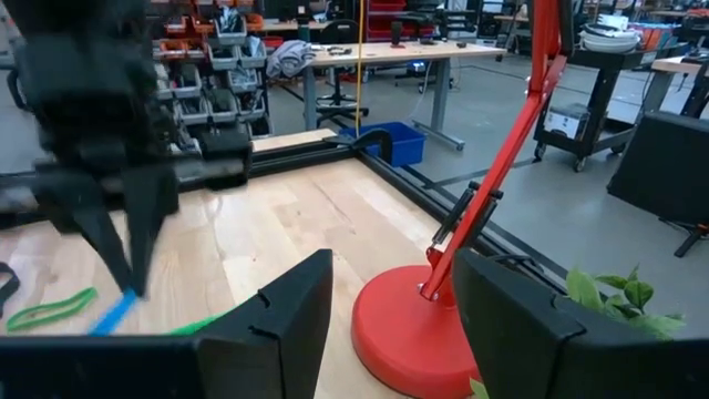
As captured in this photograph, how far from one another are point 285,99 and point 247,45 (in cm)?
175.4

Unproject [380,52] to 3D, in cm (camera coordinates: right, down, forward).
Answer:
(17.1, -102.3, 246.8)

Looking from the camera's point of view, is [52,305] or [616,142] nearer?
[52,305]

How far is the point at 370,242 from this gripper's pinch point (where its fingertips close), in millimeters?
378

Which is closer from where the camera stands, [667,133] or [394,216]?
[394,216]

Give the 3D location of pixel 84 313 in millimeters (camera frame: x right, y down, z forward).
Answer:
(-284, 118, 370)

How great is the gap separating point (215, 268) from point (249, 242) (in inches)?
2.39

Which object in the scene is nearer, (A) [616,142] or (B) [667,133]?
(B) [667,133]

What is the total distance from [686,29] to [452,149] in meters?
1.641

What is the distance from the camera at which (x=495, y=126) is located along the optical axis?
3407mm

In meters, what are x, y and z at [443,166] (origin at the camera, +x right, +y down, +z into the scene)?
(0.643, -0.248, 2.622)

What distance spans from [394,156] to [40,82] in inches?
94.72

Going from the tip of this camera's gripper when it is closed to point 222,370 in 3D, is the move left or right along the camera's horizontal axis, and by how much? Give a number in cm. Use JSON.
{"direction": "left", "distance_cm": 2.6}

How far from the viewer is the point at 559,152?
2.894 meters

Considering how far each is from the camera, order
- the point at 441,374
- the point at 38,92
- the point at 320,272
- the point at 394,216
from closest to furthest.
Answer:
the point at 320,272
the point at 38,92
the point at 441,374
the point at 394,216

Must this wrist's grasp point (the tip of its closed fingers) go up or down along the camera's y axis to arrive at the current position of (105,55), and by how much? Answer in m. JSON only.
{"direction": "up", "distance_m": 0.098}

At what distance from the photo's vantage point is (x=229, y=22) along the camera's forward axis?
1.879m

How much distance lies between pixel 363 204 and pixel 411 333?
271 millimetres

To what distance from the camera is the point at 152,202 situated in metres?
0.224

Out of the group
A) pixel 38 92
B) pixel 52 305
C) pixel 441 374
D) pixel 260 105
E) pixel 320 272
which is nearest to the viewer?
pixel 320 272

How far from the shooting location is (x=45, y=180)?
20.2cm

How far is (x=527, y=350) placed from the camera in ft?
0.219

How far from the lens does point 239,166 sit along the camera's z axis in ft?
0.897

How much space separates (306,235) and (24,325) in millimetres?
307

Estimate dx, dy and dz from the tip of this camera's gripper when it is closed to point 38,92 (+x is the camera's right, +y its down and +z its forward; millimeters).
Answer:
(-172, -74, 71)

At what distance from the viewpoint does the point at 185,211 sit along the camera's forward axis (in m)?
0.542

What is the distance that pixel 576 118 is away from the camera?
2.516 meters
